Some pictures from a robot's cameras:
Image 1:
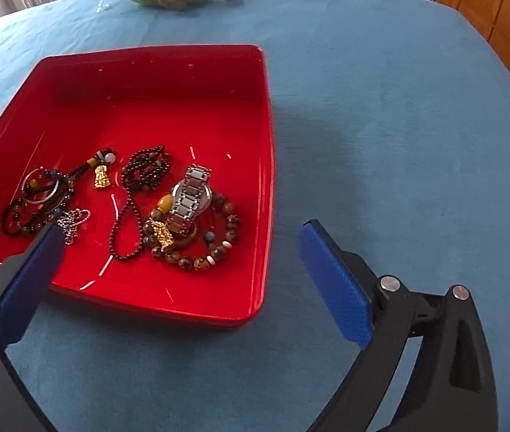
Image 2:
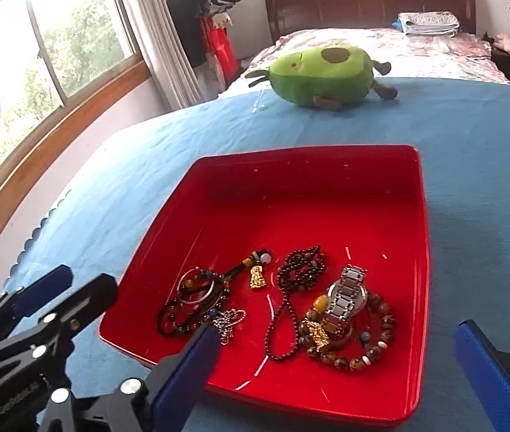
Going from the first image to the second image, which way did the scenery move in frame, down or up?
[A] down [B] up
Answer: [A]
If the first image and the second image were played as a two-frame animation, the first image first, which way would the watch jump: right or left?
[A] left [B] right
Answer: [B]
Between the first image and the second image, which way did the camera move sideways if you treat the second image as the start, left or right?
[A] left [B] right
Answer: [B]
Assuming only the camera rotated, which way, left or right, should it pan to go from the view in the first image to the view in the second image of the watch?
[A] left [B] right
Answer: [A]
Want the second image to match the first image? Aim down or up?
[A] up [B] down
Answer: [B]
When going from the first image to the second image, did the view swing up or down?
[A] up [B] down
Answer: [A]
